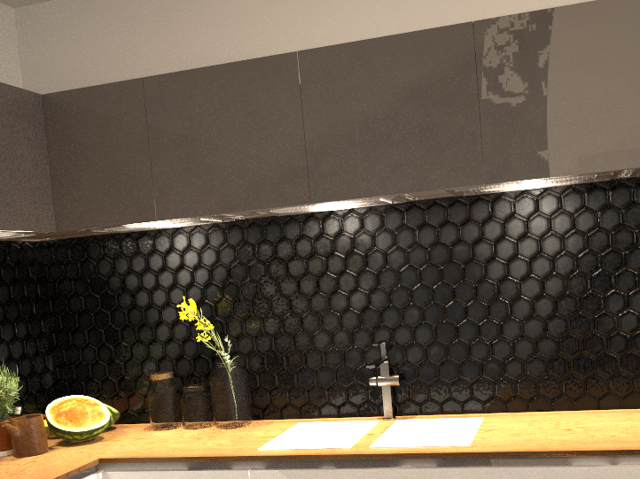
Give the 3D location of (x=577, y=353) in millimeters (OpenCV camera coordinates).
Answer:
(938, 415, 2809)

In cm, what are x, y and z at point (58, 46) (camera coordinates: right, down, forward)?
(-112, -82, 350)

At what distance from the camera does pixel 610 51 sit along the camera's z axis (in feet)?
8.12

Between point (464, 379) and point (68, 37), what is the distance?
2201 millimetres

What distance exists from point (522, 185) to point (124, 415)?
193cm

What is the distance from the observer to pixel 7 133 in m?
2.88

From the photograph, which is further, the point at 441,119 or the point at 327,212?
the point at 327,212

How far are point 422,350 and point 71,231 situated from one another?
1.46 metres

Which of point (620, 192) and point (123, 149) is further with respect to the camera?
point (123, 149)

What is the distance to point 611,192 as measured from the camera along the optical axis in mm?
2787

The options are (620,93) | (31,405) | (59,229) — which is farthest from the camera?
(31,405)

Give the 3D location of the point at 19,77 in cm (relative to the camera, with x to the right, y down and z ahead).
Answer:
(-130, -70, 354)

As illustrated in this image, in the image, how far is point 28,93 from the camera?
302cm

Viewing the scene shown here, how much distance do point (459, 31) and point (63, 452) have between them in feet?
6.71

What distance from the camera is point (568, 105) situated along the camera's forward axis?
251cm

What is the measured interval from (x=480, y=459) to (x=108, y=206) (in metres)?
1.65

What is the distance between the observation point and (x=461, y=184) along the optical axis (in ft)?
8.55

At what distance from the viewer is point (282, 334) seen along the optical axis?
3.15 m

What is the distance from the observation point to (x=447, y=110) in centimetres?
262

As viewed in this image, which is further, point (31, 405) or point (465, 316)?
point (31, 405)

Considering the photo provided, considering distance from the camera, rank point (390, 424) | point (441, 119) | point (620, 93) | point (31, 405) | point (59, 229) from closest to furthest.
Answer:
1. point (620, 93)
2. point (441, 119)
3. point (390, 424)
4. point (59, 229)
5. point (31, 405)

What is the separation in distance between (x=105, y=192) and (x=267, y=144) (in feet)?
2.20

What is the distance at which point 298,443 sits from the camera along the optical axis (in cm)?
300
